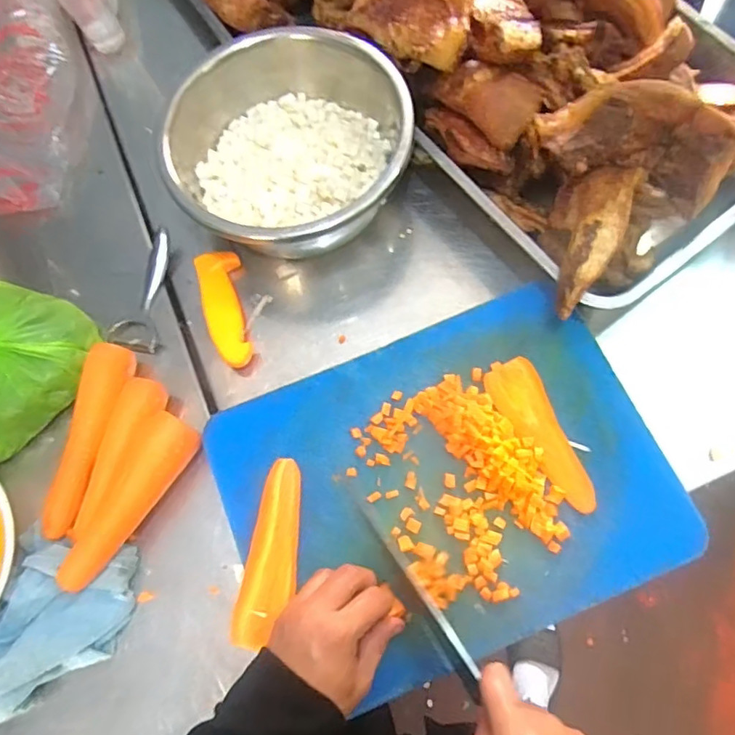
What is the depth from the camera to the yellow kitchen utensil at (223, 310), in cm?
58.2
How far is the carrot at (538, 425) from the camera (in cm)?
51.1
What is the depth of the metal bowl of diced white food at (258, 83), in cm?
57.1
